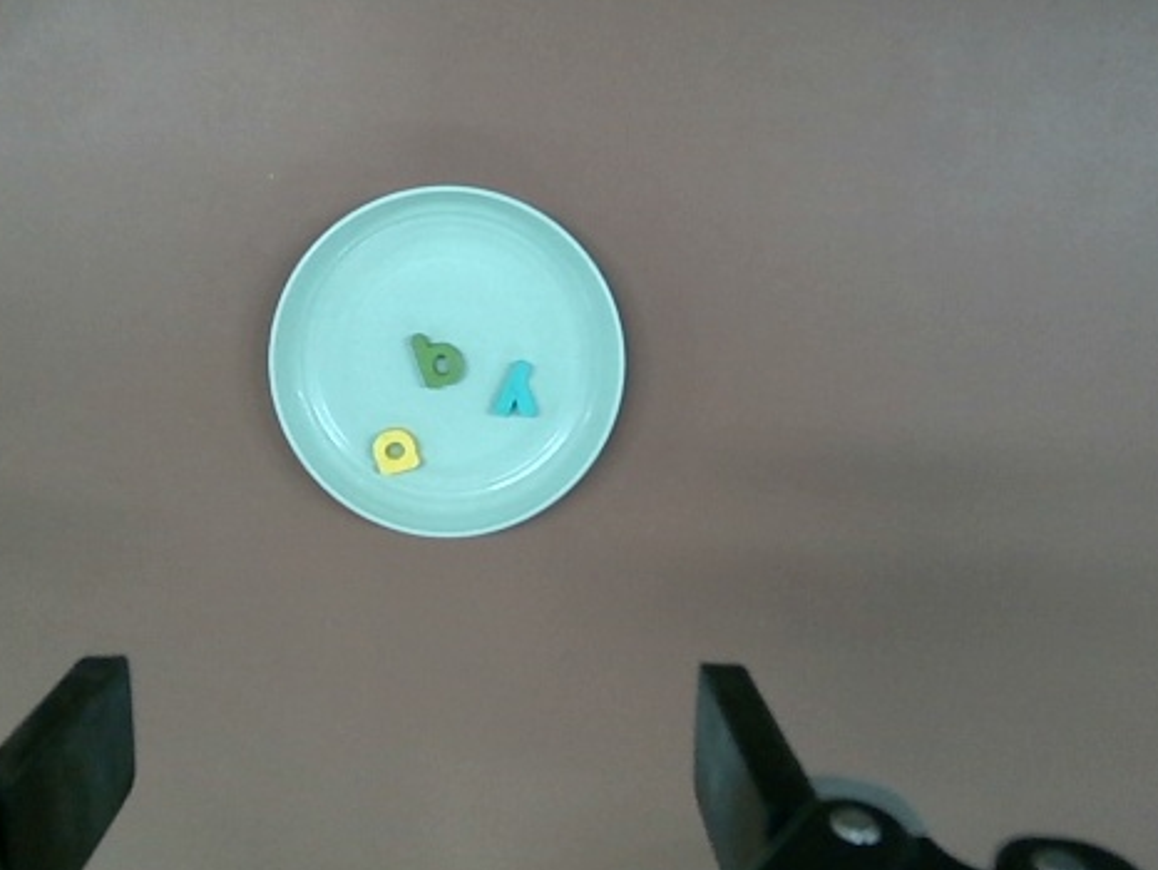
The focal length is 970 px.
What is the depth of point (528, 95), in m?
0.54
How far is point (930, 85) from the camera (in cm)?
53.9
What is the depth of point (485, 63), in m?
0.54
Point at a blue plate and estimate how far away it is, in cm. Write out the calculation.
Location: (470, 269)
Edges: (269, 361), (622, 361)
Size in pixels = 622 - 269 = 353 px
Physical size ~ 19.8 cm
Depth = focal length * physical size / size in pixels = 970 * 19.8 / 353 = 54.4 cm
